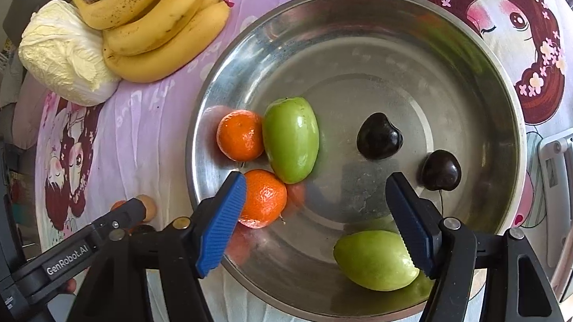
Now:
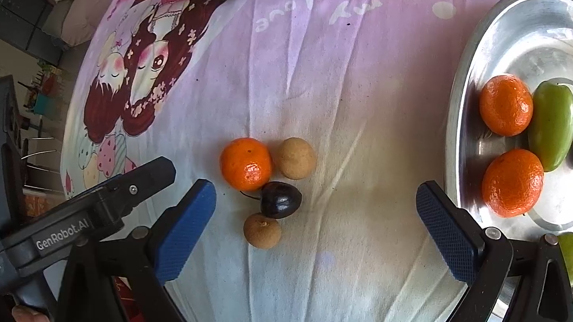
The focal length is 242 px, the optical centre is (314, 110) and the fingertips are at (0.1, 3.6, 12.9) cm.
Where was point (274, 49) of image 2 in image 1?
[126, 138]
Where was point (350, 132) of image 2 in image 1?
[166, 183]
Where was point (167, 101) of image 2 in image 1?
[88, 187]
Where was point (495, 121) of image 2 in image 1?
[226, 154]
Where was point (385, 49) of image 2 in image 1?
[174, 119]
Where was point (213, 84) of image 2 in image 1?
[106, 169]
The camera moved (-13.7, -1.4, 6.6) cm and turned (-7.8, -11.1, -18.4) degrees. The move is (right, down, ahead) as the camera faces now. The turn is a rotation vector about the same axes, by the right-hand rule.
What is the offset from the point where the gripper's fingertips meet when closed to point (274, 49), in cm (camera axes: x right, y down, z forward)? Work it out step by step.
In image 1: (126, 138)
Lens distortion: too large to triangulate
Estimated depth: about 19.2 cm
Right of the camera: about -3.3 cm
Down from the camera: about -5.0 cm
Offset = (right, down, depth) - fingertips = (-3.3, -5.0, 19.2) - (0.1, 3.6, 12.9) = (-3.4, -8.6, 6.3) cm
Would the fingertips close on that exact spot? no
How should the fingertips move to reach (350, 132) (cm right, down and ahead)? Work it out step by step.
In image 1: (166, 183)
Lens distortion: too large to triangulate
Estimated depth: about 15.7 cm
Right of the camera = (x - centre x) * depth / focal length = (350 - 314) * 15.7 / 242 = 2.3 cm
Down from the camera = (y - centre y) * depth / focal length = (132 - 110) * 15.7 / 242 = 1.4 cm
Offset = (right, down, depth) - fingertips = (2.3, 1.4, 15.7) - (0.1, 3.6, 12.9) = (2.2, -2.2, 2.8) cm
Would the fingertips close on that exact spot? no
